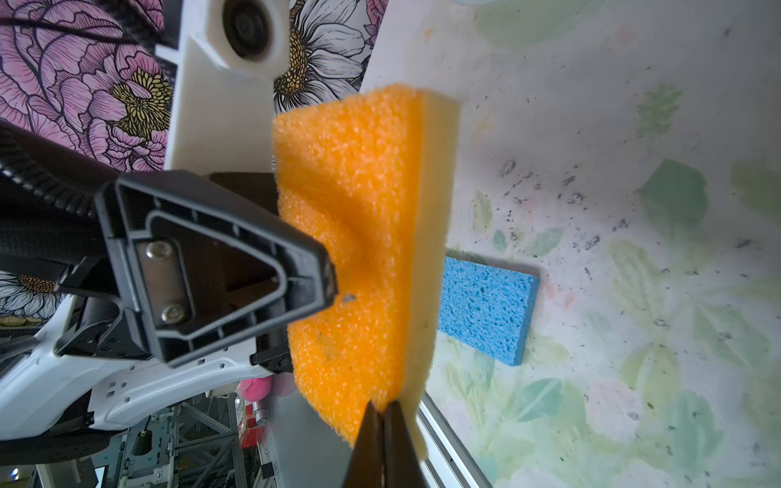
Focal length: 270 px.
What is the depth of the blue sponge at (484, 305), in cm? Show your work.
True span ≈ 7.5 cm
Edge pixels: (476, 348), (493, 267)
Apparent span = √((493 - 476)² + (348 - 267)²) = 83 px
Depth = focal length · true span / apparent span = 270 · 7.5 / 83 = 24.4 cm
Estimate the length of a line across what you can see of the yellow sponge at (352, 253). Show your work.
True span ≈ 10.8 cm
Edge pixels: (335, 429), (369, 94)
Apparent span = √((369 - 335)² + (429 - 94)²) = 337 px
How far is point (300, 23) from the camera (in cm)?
46.6
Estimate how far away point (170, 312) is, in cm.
9.4
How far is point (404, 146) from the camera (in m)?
0.07
